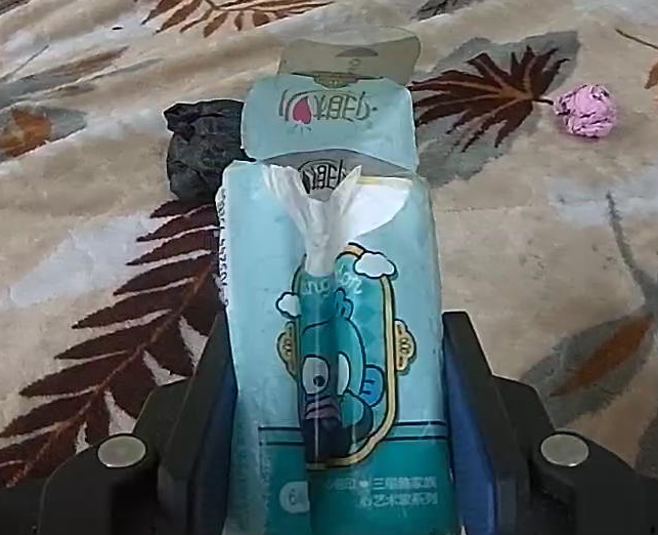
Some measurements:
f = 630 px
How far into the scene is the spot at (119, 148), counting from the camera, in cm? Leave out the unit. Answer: 28.2
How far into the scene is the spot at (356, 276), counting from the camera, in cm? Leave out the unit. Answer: 10.8
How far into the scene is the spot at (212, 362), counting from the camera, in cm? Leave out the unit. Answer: 10.1
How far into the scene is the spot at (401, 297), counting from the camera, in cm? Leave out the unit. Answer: 10.8
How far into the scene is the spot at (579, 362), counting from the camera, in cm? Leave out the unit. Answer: 21.0
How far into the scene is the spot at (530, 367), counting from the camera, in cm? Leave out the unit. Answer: 21.0
